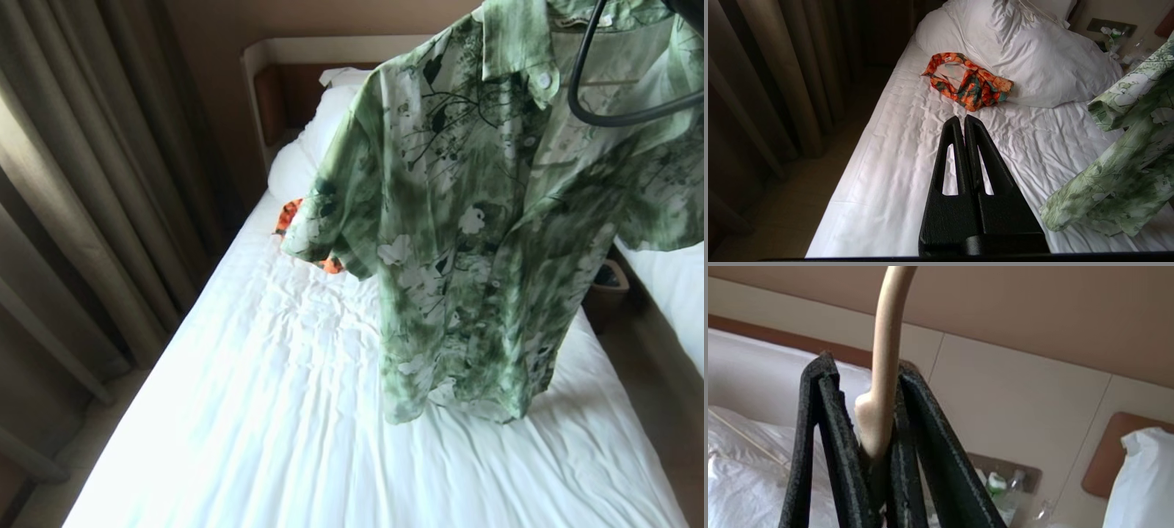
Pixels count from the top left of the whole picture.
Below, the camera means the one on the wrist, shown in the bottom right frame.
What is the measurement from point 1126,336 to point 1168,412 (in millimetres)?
303

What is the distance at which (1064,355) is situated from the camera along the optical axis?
1843 millimetres

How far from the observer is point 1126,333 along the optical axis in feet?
6.05

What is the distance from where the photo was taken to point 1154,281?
1.80m

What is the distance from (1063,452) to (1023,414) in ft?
0.63

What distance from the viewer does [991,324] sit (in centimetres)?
177.3

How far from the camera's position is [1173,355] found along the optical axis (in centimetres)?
189.9

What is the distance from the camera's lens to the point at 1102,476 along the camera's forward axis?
6.584 ft

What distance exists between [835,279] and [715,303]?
0.35 m

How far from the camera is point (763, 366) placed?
1.46 metres

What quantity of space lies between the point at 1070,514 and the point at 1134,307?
0.71 meters

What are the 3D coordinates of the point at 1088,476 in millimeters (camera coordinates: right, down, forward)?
(466, 262, 2002)

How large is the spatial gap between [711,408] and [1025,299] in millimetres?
989

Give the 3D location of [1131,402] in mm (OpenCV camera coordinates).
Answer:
(578, 17, 1937)

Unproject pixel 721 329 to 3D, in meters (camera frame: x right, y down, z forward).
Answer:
(-0.616, -0.193, 1.507)

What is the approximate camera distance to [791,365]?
4.870ft

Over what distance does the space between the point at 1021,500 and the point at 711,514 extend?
123.6 cm

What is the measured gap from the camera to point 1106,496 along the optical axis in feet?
6.64
